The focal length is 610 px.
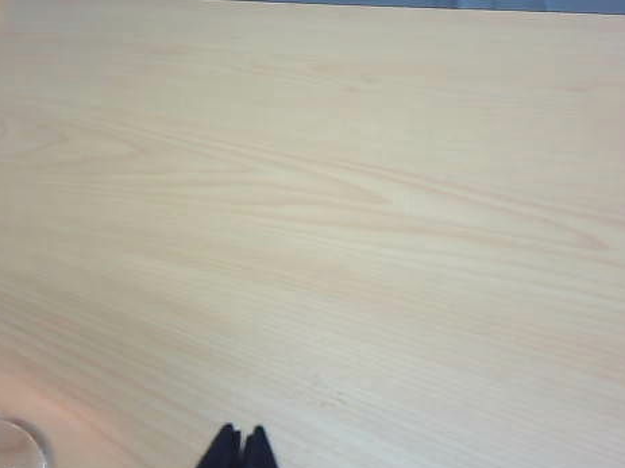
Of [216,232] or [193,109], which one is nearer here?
[216,232]

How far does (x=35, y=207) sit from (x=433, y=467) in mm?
296

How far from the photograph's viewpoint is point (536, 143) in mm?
383

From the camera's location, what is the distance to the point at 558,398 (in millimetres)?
224

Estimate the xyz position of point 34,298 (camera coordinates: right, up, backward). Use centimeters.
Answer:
(-13.9, -3.2, -30.7)

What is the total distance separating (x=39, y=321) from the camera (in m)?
0.292

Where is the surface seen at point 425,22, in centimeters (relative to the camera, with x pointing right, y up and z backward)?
(11.5, 21.5, -61.8)

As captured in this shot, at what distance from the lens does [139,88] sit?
1.793 feet

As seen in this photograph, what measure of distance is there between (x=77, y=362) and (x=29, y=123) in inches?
12.14

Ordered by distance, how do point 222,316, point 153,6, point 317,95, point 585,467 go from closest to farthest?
point 585,467 → point 222,316 → point 317,95 → point 153,6

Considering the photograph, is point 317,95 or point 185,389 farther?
point 317,95

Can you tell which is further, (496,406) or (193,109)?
(193,109)

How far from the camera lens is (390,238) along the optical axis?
31.7 cm

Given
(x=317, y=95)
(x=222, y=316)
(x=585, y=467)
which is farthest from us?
(x=317, y=95)

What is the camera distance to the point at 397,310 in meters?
0.271

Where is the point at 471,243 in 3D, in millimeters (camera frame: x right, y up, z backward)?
(79, -5, -306)

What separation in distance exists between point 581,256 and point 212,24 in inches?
20.96

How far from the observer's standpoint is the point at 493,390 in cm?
23.0

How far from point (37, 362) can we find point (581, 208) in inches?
10.75

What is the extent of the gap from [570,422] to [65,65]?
1.912 ft

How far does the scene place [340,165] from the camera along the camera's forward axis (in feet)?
1.274

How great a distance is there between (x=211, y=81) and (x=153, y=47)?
14.6 cm

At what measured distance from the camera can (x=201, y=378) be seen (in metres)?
0.251
